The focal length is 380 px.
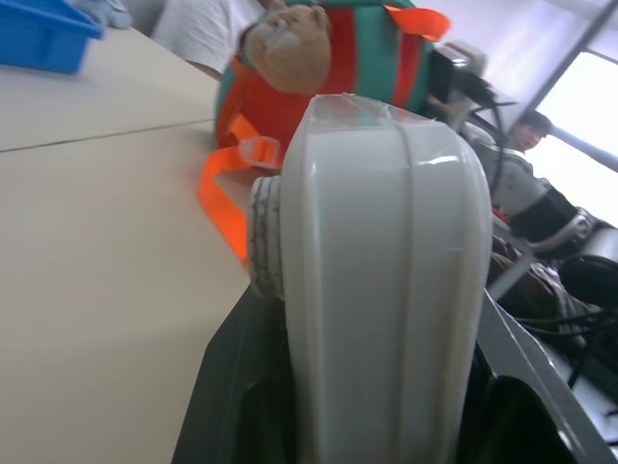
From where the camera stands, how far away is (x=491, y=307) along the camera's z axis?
72mm

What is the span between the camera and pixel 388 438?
2.39 inches

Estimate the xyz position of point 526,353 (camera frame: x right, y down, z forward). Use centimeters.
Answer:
(3.7, 2.0, 6.3)

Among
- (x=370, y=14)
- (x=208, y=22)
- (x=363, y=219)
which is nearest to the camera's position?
(x=363, y=219)

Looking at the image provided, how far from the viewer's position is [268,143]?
1.224 ft

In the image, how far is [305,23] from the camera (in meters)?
0.303

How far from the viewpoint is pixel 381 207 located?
57mm

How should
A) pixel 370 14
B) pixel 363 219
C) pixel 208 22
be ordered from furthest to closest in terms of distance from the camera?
pixel 208 22, pixel 370 14, pixel 363 219

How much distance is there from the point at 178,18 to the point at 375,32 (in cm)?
81.0

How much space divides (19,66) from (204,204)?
0.825 ft

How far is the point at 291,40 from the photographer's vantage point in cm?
30.4

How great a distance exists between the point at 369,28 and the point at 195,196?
201mm

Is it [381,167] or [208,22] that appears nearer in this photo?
[381,167]

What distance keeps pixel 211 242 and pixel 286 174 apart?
24.8 centimetres

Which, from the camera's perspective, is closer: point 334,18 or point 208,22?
point 334,18

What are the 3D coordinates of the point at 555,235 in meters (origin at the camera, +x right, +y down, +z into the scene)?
(0.241, 0.002, 0.369)

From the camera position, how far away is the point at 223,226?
0.306 meters

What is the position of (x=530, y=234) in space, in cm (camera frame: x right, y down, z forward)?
(22.1, 0.1, 37.7)

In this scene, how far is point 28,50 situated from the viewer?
37.6 cm

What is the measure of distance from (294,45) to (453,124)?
0.487ft

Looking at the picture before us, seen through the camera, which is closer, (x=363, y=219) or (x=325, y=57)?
(x=363, y=219)

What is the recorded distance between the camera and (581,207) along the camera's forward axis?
0.375 metres
